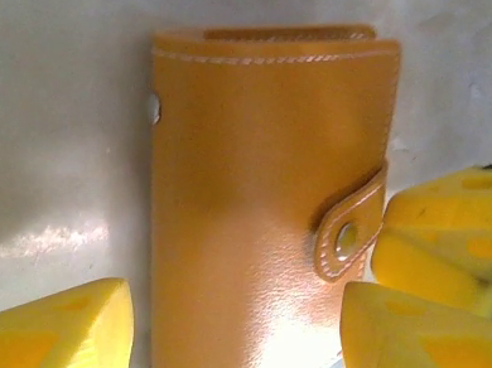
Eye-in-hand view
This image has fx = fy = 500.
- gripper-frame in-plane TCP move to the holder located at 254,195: 0.4 cm right; 1.0 cm up.
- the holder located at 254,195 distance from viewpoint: 11.0 cm.
